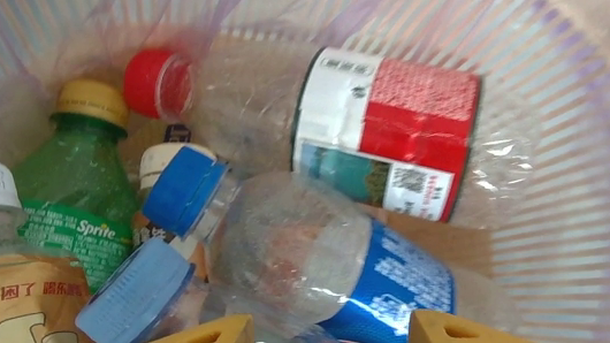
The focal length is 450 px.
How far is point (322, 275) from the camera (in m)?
0.15
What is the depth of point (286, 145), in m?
0.19
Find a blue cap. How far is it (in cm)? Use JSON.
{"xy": [122, 315], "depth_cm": 11.9}
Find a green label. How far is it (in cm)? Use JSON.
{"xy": [99, 241], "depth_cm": 17.6}
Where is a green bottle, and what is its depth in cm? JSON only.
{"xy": [76, 193], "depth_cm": 17.7}
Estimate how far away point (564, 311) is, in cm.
17.4
